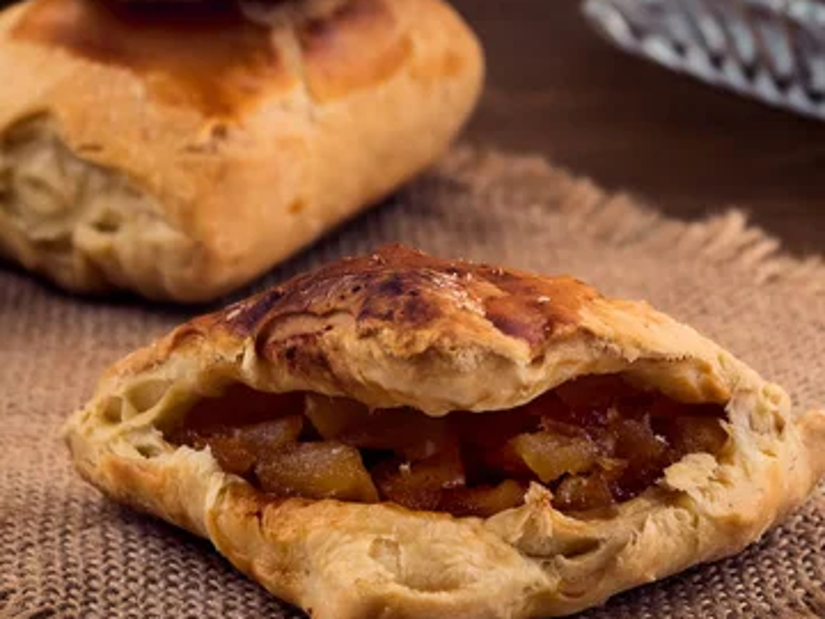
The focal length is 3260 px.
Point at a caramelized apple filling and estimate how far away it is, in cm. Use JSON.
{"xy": [459, 445], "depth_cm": 54.7}
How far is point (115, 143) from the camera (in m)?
0.674
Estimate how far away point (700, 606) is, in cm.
54.8
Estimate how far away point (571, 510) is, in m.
0.543
